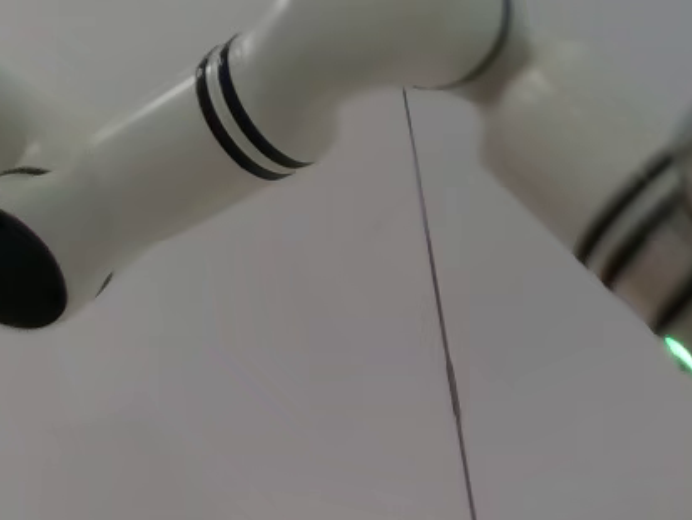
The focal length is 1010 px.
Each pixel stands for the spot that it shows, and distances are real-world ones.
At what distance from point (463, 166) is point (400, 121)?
6.4 cm

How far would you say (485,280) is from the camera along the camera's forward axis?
83.5cm

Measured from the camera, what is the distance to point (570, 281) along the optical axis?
834mm

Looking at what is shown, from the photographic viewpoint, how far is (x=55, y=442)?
2.741 feet

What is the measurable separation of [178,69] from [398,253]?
231mm

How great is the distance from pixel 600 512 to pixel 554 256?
0.215 meters

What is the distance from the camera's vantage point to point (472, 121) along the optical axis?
0.828m

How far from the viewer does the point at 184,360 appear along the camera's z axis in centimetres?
83.6

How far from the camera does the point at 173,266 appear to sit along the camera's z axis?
0.832 m

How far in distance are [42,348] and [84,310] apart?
44mm

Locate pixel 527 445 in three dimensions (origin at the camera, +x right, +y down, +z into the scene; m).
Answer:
(0.150, 0.154, 0.837)

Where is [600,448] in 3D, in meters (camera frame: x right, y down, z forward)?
(0.212, 0.157, 0.837)

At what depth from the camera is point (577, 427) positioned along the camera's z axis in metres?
0.837

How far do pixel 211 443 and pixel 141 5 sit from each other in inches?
13.98

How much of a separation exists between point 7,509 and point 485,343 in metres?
0.399

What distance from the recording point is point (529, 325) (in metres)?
0.836

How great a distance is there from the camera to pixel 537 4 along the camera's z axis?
823 millimetres

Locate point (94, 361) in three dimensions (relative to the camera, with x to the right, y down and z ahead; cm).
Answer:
(-19.9, 8.1, 83.5)
